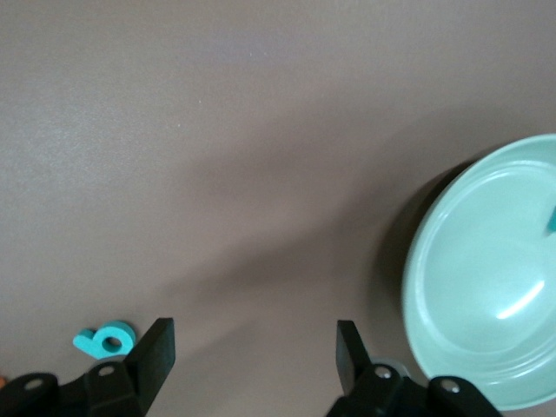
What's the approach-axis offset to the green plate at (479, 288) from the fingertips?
approx. 82 millimetres
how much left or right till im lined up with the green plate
160 millimetres to the right
